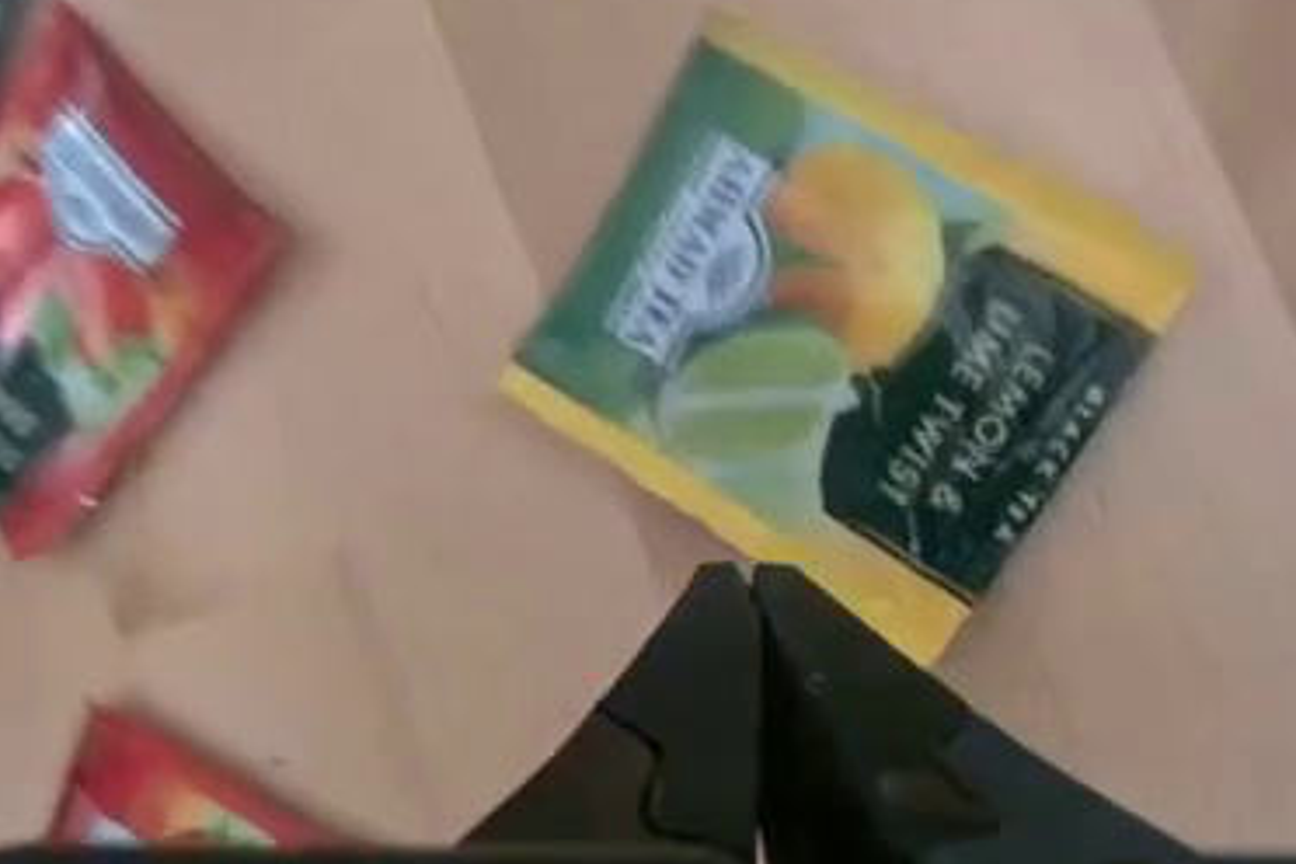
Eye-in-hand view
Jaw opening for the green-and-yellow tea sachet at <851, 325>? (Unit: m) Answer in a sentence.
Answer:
The real-world width of the green-and-yellow tea sachet at <851, 325> is close to 0.074 metres.
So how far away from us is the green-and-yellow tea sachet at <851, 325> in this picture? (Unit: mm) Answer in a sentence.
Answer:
From where the picture was taken, the green-and-yellow tea sachet at <851, 325> is about 157 millimetres away.
